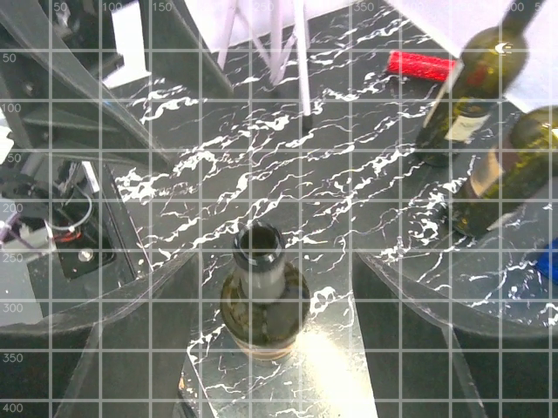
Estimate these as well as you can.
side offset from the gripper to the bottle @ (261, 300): 0.4 inches to the left.
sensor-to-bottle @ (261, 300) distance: 9.4 inches.
